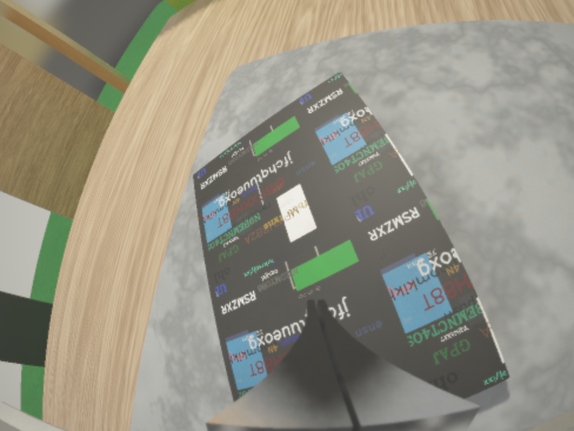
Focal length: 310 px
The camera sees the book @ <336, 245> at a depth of 141 mm.
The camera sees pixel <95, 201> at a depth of 366 mm.
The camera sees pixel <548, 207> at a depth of 106 mm.
